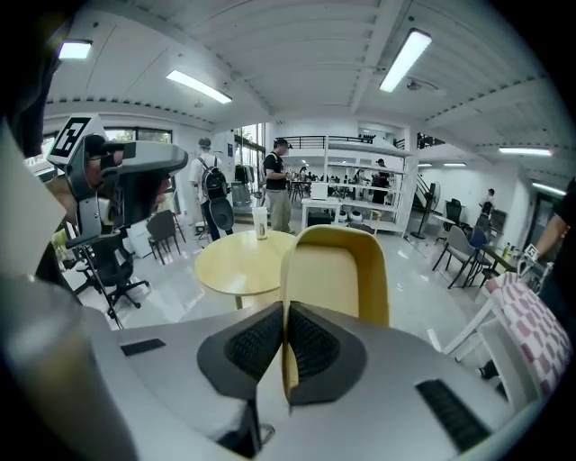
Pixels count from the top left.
Report the depth value at the spot at pixel (x=180, y=204). (Unit: cm)
=> ~290 cm
Which lies at the greater depth: the spot at pixel (x=225, y=157) or the spot at pixel (x=406, y=200)?
=> the spot at pixel (x=225, y=157)
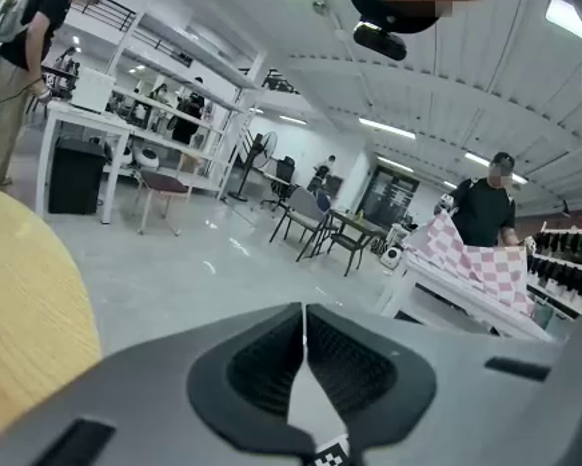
Report the depth value at the spot at pixel (x=242, y=261). (Unit: cm)
=> ~182 cm
Which lies at the greater depth: the spot at pixel (x=453, y=289) or the spot at pixel (x=345, y=70)?
=> the spot at pixel (x=345, y=70)
